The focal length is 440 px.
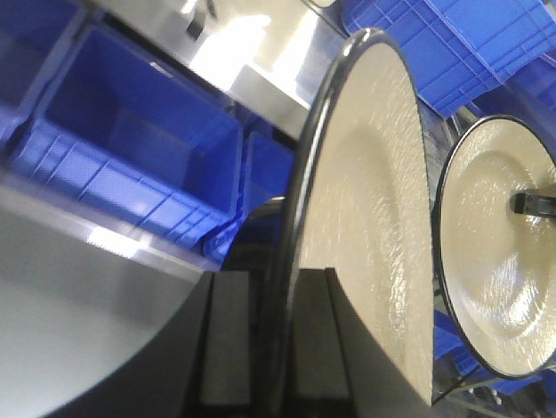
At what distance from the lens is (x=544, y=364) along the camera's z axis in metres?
0.391

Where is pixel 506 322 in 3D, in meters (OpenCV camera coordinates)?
(0.199, 0.098, 0.396)

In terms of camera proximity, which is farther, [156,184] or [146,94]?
[146,94]

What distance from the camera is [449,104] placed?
107.7cm

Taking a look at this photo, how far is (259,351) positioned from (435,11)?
37.68 inches

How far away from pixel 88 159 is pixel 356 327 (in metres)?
0.750

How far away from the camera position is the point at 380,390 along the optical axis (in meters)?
0.076

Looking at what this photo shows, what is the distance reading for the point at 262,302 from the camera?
9.0 centimetres

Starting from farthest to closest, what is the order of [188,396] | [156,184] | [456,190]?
[156,184] → [456,190] → [188,396]

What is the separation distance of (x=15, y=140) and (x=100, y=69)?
272 millimetres

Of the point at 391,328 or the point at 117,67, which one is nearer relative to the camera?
the point at 391,328

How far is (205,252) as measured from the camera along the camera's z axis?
96.7 centimetres

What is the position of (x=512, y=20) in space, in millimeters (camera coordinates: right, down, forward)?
(478, -383, 898)

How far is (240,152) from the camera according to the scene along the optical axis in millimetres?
1018

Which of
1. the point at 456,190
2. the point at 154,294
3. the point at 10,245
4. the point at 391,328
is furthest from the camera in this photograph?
the point at 154,294

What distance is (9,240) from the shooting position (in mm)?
1090

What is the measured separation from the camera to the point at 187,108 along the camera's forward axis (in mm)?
1025

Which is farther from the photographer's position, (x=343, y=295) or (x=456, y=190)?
(x=456, y=190)

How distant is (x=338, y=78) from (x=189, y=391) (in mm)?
79

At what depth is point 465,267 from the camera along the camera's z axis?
37.8 cm

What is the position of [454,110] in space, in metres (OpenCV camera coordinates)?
(0.434, -0.242, 1.094)

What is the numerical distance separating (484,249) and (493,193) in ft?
0.170

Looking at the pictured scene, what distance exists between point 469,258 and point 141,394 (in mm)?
365
